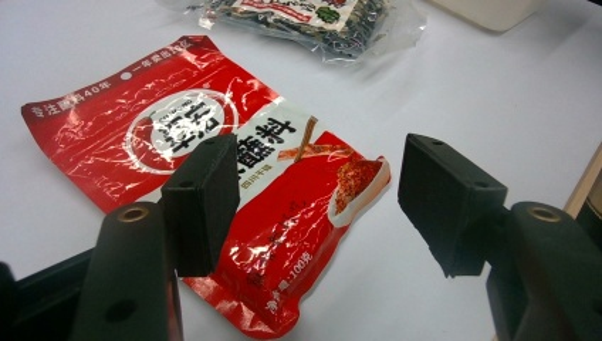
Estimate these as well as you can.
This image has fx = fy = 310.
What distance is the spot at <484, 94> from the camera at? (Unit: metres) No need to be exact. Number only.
0.30
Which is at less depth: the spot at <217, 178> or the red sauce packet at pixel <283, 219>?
spot at <217, 178>
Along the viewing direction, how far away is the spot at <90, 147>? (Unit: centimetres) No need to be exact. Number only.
20
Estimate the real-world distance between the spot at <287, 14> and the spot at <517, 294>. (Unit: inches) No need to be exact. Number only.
12
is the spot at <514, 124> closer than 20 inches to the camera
yes
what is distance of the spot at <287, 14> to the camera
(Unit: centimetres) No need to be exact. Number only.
31
